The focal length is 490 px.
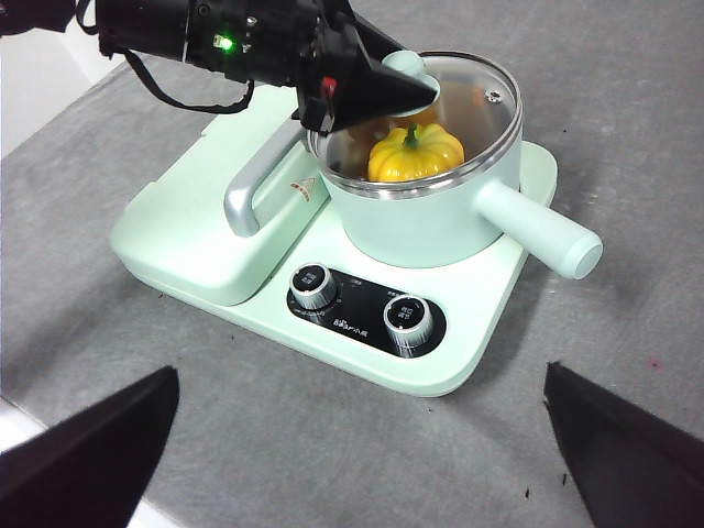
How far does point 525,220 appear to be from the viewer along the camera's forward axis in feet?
1.038

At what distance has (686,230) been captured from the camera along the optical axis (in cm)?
41.5

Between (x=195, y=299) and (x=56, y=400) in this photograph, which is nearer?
(x=195, y=299)

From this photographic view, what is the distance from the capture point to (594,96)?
544 mm

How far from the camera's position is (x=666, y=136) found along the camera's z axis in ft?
1.582

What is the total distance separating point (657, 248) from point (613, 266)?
4.0 cm

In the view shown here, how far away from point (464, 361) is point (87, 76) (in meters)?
0.872

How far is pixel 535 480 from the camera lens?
1.072ft

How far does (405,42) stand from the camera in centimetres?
71.4

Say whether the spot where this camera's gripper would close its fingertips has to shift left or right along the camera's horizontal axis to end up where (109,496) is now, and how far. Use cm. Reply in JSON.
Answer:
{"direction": "left", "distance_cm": 4.9}

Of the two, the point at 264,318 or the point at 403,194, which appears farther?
the point at 264,318

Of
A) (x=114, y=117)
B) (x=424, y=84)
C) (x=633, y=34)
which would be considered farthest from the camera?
(x=114, y=117)

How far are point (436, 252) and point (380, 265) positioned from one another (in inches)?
2.05

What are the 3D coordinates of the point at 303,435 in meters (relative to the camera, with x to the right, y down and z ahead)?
(-0.045, 0.134, 0.385)

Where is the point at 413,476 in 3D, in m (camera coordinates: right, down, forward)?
(0.036, 0.149, 0.346)

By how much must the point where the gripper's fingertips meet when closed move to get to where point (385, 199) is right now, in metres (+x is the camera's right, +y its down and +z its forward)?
(0.016, -0.072, 0.212)

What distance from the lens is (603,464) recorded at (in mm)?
97

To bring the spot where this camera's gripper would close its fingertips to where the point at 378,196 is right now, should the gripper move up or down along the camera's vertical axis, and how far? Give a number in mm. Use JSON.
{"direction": "up", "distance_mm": 75}

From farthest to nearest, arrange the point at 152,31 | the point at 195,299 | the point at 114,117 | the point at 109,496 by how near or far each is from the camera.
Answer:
1. the point at 114,117
2. the point at 195,299
3. the point at 152,31
4. the point at 109,496

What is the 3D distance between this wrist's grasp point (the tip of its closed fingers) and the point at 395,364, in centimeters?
22.4

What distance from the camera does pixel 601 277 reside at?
0.407 metres

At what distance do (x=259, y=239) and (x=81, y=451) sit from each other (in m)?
0.330

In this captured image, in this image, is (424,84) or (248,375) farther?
(248,375)

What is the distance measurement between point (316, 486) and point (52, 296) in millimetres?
391

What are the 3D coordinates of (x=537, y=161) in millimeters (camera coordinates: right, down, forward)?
(152, -88, 430)

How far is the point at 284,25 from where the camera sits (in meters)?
0.295

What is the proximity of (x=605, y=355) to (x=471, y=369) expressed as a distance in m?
0.108
